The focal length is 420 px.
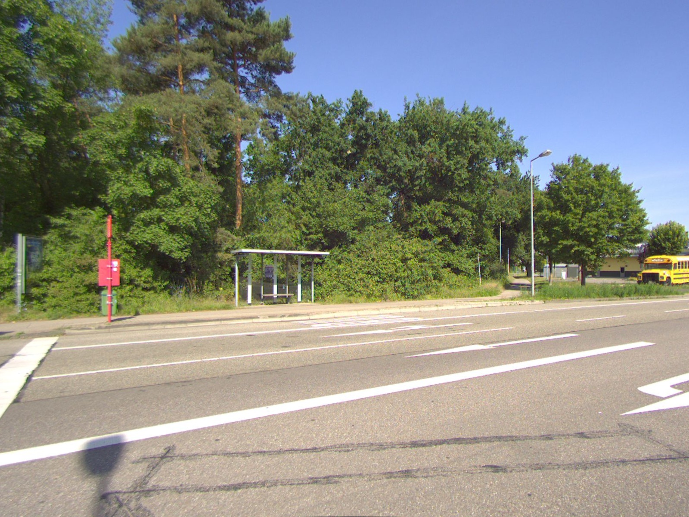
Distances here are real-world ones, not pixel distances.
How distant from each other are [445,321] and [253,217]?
16767 millimetres

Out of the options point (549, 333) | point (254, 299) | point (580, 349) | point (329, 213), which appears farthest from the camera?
point (329, 213)

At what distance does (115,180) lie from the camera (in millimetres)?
16197

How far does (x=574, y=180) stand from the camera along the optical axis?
30296 mm

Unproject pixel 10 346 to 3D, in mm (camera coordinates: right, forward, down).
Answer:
(-6494, 8414, 1644)

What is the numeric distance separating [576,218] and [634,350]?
28778mm

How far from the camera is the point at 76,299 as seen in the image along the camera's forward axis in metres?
15.2

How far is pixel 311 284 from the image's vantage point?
21780 millimetres

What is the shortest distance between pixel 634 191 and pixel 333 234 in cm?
2105

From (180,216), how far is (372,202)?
41.8 feet

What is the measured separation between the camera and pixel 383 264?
2279 cm

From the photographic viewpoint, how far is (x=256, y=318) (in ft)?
45.2

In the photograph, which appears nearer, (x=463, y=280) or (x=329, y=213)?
(x=329, y=213)

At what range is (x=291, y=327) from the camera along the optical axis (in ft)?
35.3

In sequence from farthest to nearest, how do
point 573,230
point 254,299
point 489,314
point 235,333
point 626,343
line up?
point 573,230, point 254,299, point 489,314, point 235,333, point 626,343

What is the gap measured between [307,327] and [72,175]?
1830 centimetres

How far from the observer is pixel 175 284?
2074cm

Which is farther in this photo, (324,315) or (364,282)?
(364,282)

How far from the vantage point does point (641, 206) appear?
101ft

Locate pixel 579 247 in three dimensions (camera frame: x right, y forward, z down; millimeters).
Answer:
(16583, 29511, -751)

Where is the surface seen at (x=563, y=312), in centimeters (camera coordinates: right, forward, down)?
(727, 1385, 170)

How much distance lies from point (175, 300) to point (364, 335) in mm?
10670

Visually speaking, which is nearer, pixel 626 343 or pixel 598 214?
pixel 626 343
